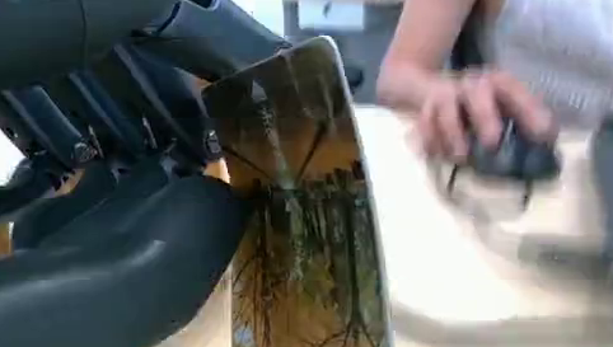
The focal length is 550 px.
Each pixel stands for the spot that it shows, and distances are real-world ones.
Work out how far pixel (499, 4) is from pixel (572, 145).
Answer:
282 mm
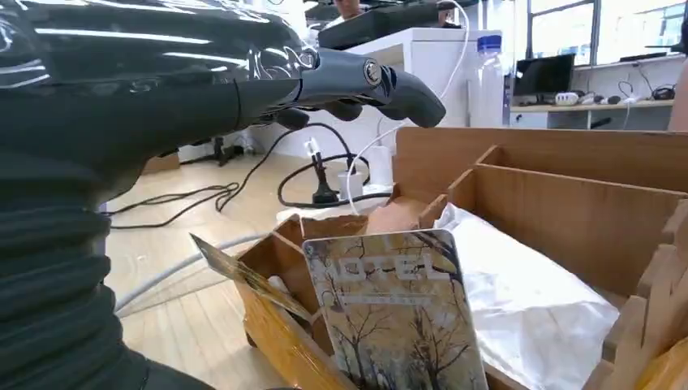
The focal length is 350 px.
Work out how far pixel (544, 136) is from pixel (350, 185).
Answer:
308 mm
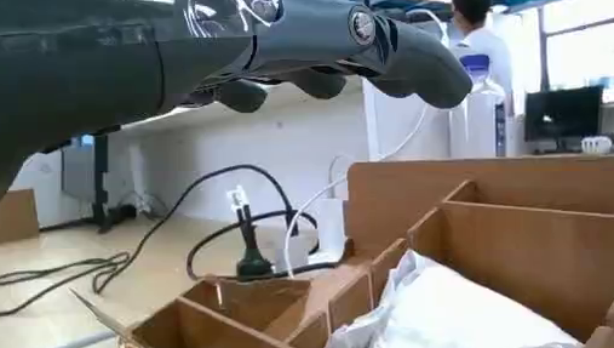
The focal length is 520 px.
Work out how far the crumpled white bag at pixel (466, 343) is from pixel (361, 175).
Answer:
164 mm
